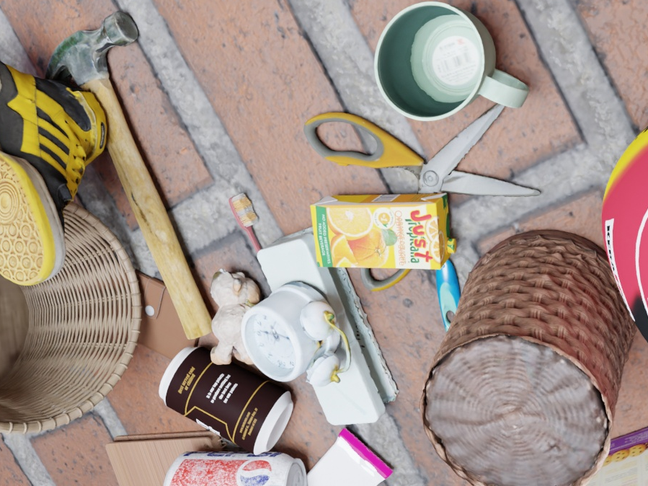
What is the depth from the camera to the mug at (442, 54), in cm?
51.7
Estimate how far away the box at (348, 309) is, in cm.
65.3
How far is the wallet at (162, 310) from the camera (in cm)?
74.2
